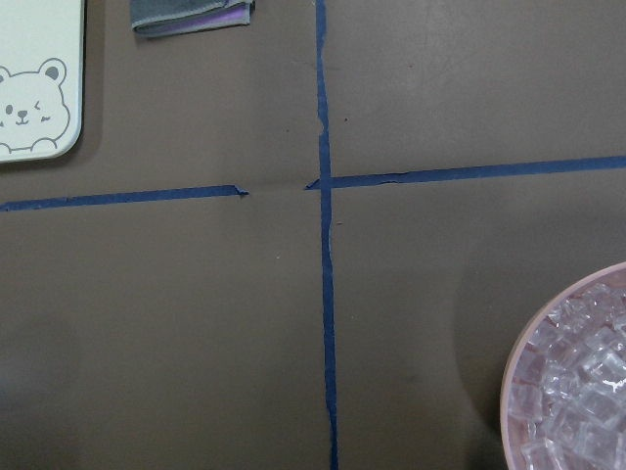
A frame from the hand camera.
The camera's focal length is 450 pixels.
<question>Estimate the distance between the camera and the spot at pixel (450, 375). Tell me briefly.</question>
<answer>About 373 mm.</answer>
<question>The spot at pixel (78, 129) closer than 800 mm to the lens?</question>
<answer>Yes.</answer>
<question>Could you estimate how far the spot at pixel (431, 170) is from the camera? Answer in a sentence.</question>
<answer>Its depth is about 394 mm.</answer>
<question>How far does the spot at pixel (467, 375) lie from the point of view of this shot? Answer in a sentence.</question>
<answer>It's roughly 371 mm from the lens.</answer>
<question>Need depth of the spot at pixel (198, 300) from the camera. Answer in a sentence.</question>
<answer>Its depth is about 419 mm.</answer>
